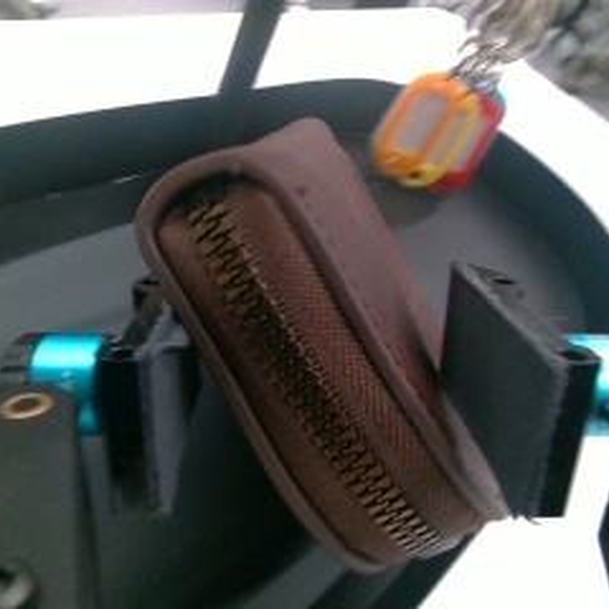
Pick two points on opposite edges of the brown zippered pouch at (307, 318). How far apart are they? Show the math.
Physical span ≈ 7.7 cm
Edge pixels: (218, 153), (435, 554)
Span in the image = √((435 - 218)² + (554 - 153)²) = 456 px
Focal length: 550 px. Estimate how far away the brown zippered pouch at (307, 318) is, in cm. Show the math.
Depth = focal length × physical span / span in the image = 550 × 7.7 / 456 = 9.3 cm
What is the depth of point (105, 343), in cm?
8.3
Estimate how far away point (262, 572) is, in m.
0.127
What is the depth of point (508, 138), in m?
0.264
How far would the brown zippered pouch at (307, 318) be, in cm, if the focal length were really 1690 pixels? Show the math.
Depth = focal length × physical span / span in the image = 1690 × 7.7 / 456 = 28.5 cm
